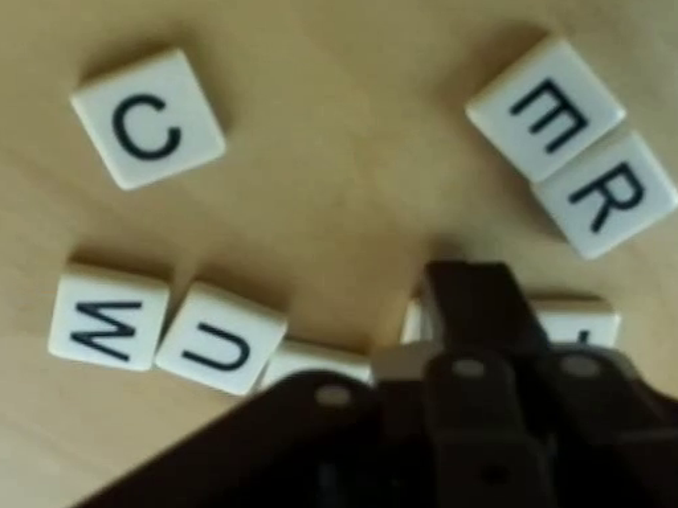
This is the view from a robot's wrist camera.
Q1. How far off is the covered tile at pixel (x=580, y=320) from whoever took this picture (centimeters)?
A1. approximately 17.7 cm

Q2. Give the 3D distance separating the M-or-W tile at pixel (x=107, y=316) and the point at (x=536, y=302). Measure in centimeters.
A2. approximately 7.7 cm

